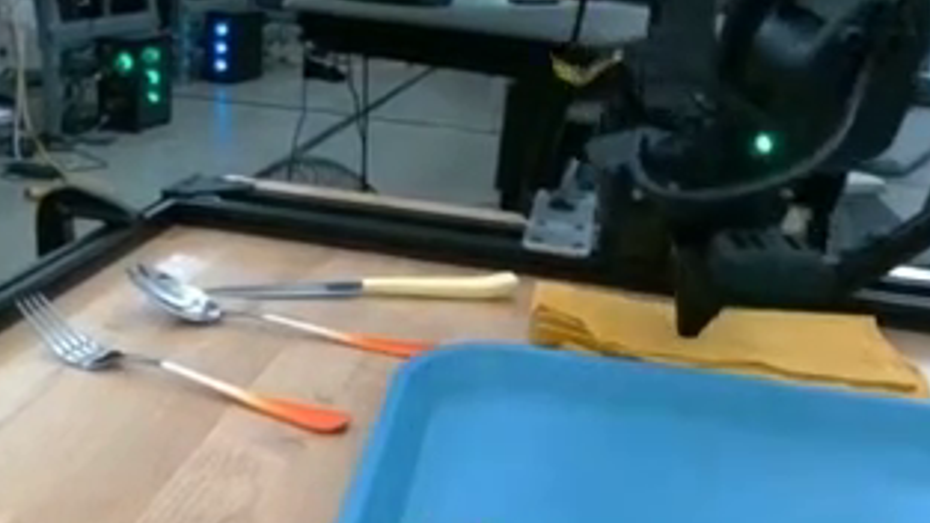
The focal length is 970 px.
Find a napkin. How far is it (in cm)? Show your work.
Location: (803, 346)
Opposite edges: (534, 308), (905, 359)
Size in the image = √((905 - 534)² + (359 - 308)²) = 374 px
Actual size ≈ 23.8 cm
Depth = focal length × actual size / size in the image = 970 × 23.8 / 374 = 61.7 cm
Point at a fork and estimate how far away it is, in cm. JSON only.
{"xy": [72, 343], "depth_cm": 54.3}
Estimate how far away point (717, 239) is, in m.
0.514
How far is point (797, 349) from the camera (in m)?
0.614
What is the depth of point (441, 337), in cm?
59.9
